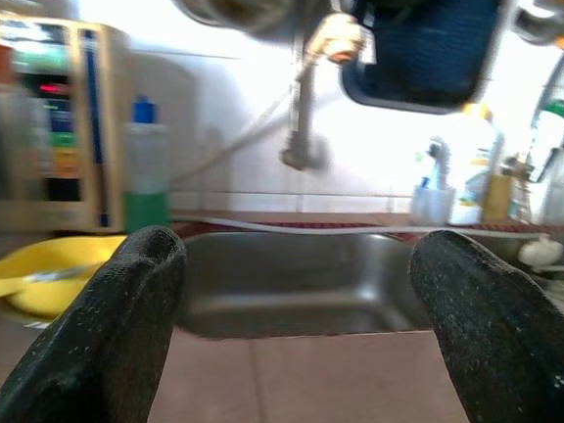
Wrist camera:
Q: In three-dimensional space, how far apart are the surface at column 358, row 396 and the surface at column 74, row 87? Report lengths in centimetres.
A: 45.7 centimetres
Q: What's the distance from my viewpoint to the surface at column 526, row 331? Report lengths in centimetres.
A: 6.3 centimetres
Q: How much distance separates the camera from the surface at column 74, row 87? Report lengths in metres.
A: 0.471 metres
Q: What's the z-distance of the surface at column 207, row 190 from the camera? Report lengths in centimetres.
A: 71.4 centimetres
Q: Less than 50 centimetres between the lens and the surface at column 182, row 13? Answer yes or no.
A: No
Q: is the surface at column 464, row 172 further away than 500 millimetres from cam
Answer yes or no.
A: Yes
